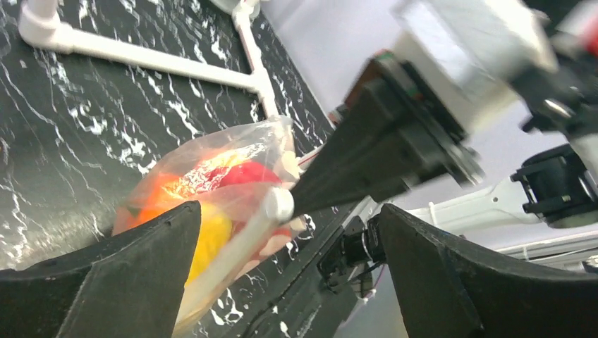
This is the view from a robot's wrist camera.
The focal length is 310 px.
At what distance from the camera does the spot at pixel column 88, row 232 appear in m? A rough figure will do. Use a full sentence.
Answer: From the viewpoint of this photo, the spot at pixel column 88, row 232 is 0.34 metres away.
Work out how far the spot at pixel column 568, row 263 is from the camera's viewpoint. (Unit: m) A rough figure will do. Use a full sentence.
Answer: As far as I can tell, the spot at pixel column 568, row 263 is 0.66 metres from the camera.
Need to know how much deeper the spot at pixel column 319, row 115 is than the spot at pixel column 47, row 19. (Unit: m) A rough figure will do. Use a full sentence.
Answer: The difference in camera distance, the spot at pixel column 319, row 115 minus the spot at pixel column 47, row 19, is 0.44 metres.
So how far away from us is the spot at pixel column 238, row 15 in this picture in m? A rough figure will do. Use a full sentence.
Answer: The spot at pixel column 238, row 15 appears at a camera distance of 0.66 metres.
